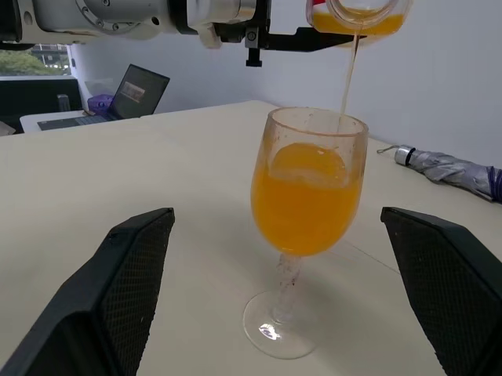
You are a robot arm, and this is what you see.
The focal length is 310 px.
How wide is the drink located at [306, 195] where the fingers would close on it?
About 3 in

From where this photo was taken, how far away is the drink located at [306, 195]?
About 7 in

